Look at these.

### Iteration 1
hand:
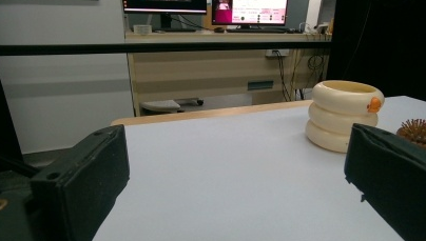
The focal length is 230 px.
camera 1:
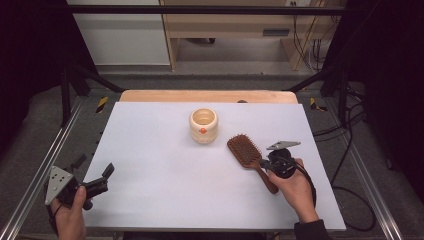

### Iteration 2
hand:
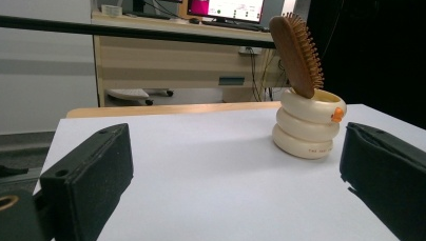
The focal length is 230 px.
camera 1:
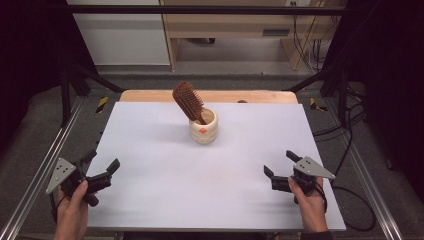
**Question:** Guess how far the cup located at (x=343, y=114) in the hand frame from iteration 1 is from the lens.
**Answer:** 33.9 centimeters.

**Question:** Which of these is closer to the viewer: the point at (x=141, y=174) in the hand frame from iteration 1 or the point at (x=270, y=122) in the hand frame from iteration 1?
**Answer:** The point at (x=141, y=174) in the hand frame from iteration 1.

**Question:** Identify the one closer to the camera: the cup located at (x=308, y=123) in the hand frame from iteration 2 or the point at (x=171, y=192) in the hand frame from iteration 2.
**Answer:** The point at (x=171, y=192) in the hand frame from iteration 2.

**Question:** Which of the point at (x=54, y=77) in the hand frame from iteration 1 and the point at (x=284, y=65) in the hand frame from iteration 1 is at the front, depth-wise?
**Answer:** The point at (x=54, y=77) in the hand frame from iteration 1.

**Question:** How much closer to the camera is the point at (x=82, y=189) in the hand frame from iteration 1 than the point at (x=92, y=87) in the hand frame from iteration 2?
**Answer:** 124.7 centimeters.

